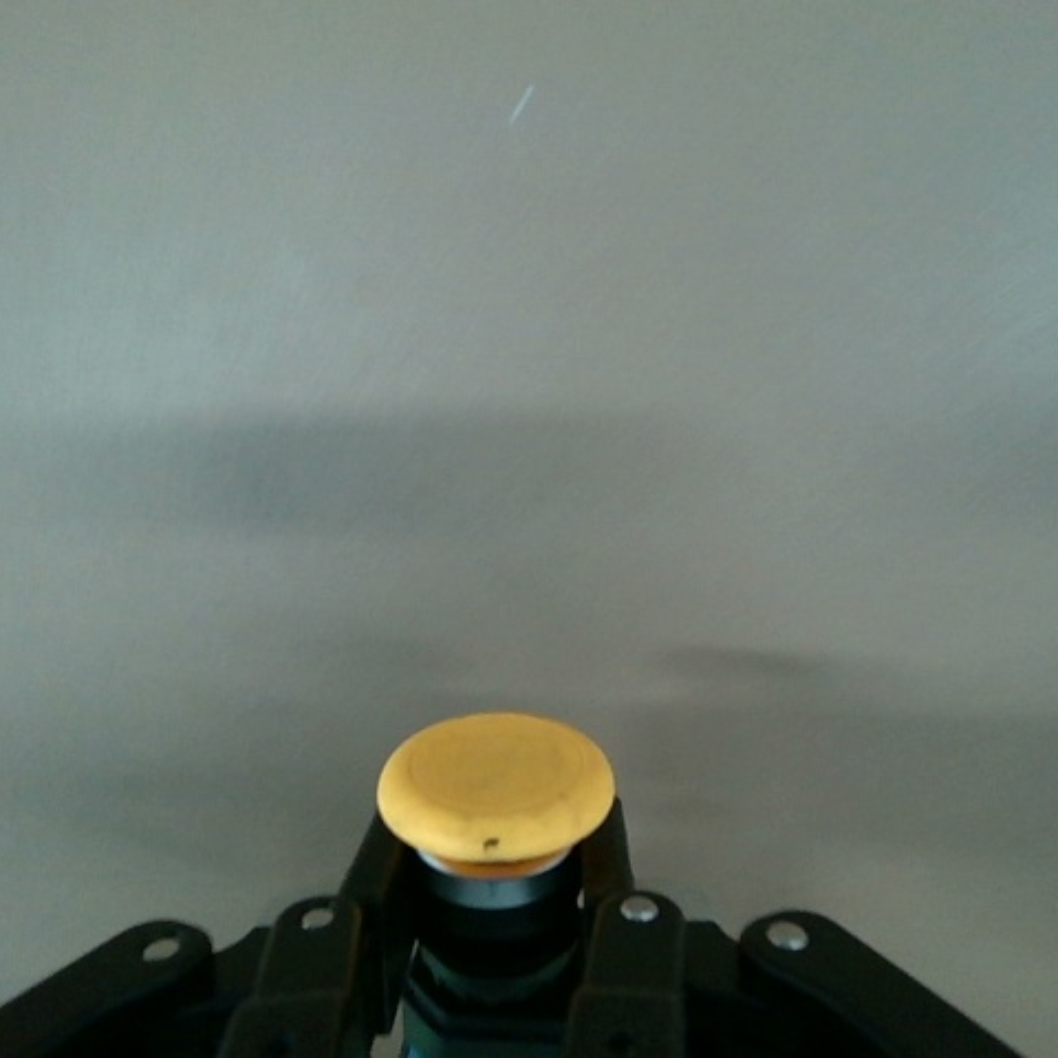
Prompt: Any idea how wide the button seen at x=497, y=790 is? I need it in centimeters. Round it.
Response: 4 centimeters.

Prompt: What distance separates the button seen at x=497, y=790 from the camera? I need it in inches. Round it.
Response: 6 inches.

